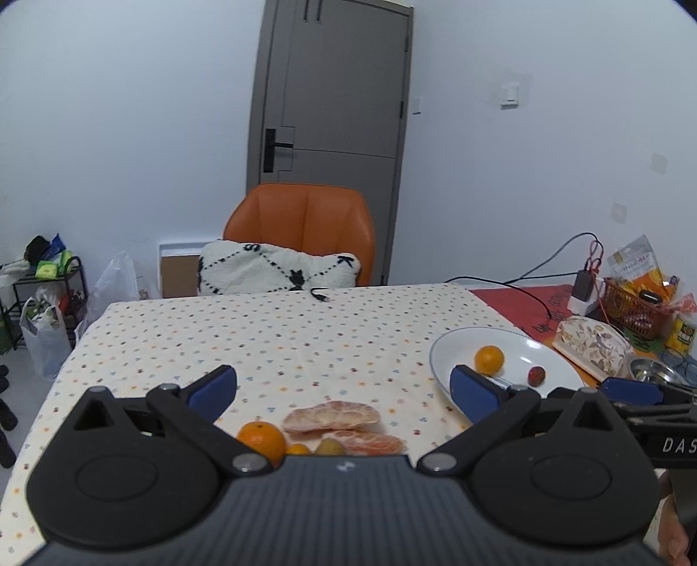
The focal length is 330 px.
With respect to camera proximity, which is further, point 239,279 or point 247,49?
point 247,49

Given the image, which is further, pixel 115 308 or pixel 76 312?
pixel 76 312

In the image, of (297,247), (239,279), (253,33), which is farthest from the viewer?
(253,33)

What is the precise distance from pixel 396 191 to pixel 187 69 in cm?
143.1

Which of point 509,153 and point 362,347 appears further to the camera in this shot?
point 509,153

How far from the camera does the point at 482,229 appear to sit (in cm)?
127.3

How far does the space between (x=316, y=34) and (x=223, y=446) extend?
1969 mm

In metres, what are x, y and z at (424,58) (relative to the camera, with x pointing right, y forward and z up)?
(0.454, 1.462, 1.331)

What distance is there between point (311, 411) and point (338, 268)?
2.148 feet

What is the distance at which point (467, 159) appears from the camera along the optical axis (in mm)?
1304

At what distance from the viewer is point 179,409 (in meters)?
0.08

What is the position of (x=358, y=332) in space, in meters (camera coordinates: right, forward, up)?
(0.019, 0.484, -0.063)

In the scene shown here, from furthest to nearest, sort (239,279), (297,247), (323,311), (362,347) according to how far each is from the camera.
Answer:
1. (297,247)
2. (239,279)
3. (323,311)
4. (362,347)

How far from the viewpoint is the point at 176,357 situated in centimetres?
37.4

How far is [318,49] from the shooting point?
56.04 inches

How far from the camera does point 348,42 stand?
57.12 inches

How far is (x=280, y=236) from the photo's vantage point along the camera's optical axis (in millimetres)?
1033

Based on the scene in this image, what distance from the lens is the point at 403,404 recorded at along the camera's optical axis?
343 mm

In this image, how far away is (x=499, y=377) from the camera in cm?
38.6

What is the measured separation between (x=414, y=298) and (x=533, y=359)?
0.27 meters

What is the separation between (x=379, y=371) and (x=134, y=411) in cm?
34.1

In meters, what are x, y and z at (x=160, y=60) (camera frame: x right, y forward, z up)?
(-0.980, 1.172, 1.219)

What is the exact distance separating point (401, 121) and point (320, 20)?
31.50 inches
